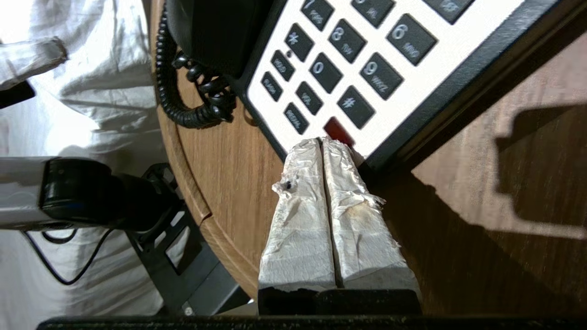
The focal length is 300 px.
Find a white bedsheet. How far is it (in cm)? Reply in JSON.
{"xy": [88, 117], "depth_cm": 43.2}
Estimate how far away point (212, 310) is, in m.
0.407
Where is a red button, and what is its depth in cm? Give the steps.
Pixel: (337, 133)
Opposite edges: (328, 121), (347, 144)
Size in pixels = √((347 − 328)² + (144 − 121)²) = 30 px
Real size ≈ 1.3 cm
Distance from the camera = focal length × real size ÷ size in pixels = 300 × 1.3 ÷ 30 = 13.0 cm
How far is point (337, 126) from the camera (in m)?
0.121
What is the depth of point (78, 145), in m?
0.474
